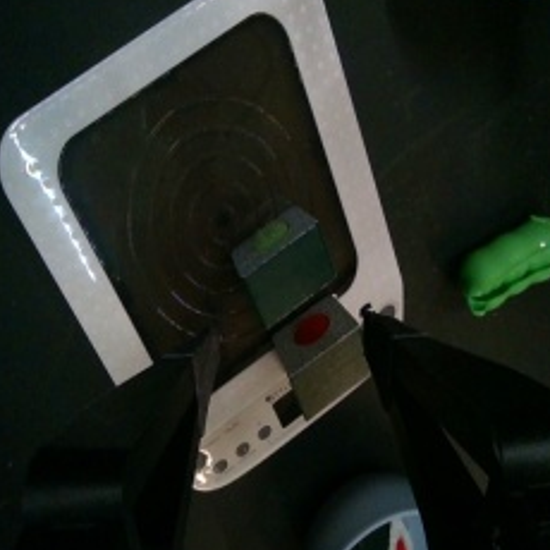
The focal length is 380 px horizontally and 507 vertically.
Measured in 3D, the distance from the point at (161, 132) to the white board at (46, 209) is 0.057 m.
The image puts the point at (536, 436) at a depth of 0.071 m.
Comparing the point at (515, 37) with the white board at (46, 209), the nearer to the camera is the white board at (46, 209).
From the viewpoint of this photo, the point at (312, 445) is 0.240 m away.
The point at (453, 46) has a depth from the camera of 0.199 m.
Between the point at (161, 132) and the point at (249, 431), the lens is nearest to the point at (161, 132).
The z-distance from the camera to the point at (304, 60) is 0.182 m.
